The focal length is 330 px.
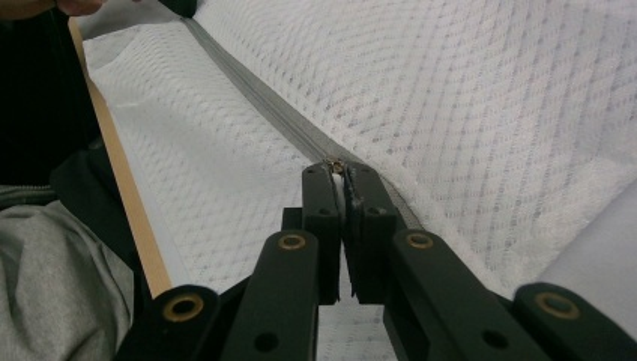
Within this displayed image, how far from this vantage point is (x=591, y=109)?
0.11 meters

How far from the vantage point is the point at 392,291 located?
0.07m

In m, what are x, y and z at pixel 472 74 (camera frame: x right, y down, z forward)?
(0.065, -0.044, 0.137)

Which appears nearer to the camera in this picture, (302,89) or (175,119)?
(302,89)

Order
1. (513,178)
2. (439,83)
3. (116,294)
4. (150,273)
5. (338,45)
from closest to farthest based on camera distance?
(513,178), (439,83), (338,45), (150,273), (116,294)

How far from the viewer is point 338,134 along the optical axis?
147 millimetres

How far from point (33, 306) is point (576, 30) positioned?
35.0 cm

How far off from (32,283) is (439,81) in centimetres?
30.9

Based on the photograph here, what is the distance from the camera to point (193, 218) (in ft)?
0.58

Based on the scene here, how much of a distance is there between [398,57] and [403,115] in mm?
30

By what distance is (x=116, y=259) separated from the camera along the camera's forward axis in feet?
0.92

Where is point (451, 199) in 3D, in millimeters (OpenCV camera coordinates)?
(47, 7, 116)

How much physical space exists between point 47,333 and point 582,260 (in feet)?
0.98

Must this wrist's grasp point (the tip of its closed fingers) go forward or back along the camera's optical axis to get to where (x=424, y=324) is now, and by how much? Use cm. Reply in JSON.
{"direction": "back", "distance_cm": 5.8}

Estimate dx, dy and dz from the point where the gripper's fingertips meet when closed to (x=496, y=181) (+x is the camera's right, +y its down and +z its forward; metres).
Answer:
(0.057, -0.006, 0.007)

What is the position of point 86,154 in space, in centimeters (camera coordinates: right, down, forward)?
(-22.8, -2.5, 31.9)

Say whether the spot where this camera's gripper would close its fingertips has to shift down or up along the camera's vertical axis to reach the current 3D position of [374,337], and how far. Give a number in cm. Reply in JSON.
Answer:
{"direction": "down", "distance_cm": 4.2}

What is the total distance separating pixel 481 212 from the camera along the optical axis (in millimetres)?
118

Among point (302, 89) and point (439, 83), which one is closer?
point (439, 83)

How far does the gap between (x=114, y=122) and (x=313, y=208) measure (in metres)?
0.25

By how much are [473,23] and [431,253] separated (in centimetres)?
12.3

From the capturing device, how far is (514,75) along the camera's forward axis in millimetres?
128

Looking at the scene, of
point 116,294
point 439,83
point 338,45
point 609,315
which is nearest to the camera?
point 609,315

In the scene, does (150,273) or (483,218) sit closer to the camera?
(483,218)

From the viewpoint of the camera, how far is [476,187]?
121 mm

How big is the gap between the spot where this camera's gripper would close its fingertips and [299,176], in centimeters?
4.5

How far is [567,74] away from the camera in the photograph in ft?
0.39
